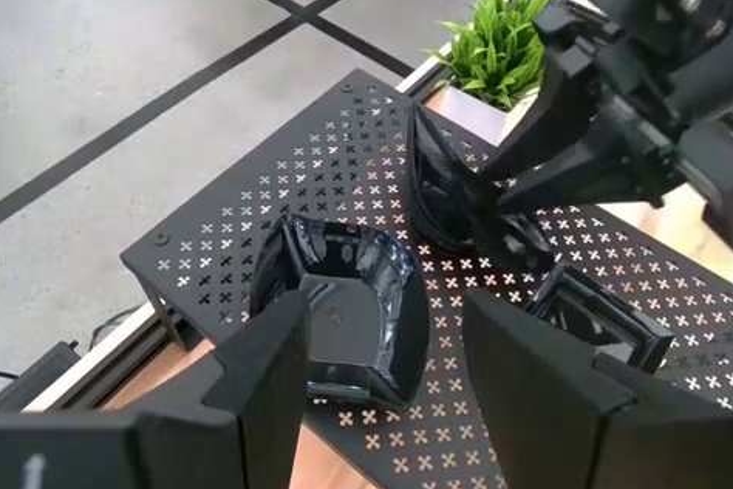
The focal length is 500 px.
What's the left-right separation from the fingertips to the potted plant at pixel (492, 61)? Probably 11.2 centimetres right.
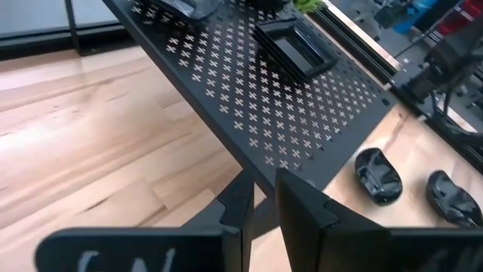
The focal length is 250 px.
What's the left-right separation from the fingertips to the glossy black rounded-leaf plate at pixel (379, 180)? Probably 19.9 centimetres right.
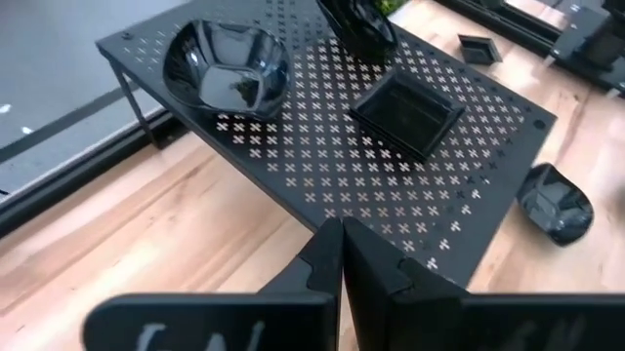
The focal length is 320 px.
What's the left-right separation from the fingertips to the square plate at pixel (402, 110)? Probably 5.3 centimetres right.
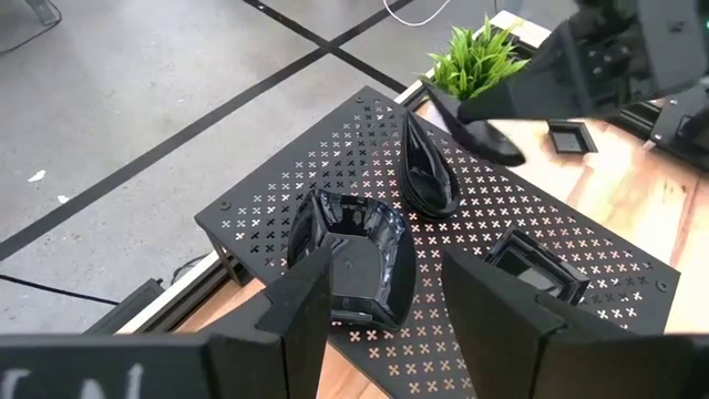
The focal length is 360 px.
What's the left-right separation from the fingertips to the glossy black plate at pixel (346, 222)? Probably 1.9 centimetres left.
